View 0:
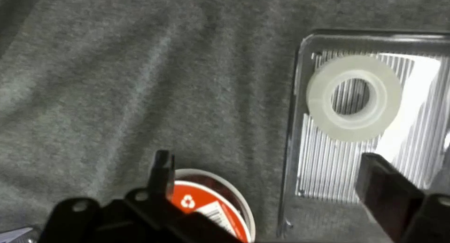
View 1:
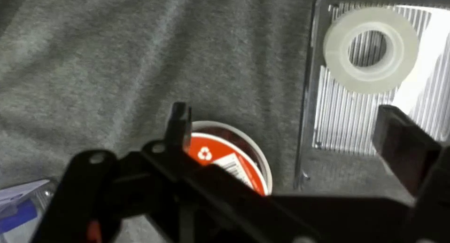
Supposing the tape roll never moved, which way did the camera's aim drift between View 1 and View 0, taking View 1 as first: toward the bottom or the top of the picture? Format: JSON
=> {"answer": "the top"}
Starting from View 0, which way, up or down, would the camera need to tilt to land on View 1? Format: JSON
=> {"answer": "down"}
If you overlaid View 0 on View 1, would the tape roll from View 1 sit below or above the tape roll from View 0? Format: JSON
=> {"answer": "above"}
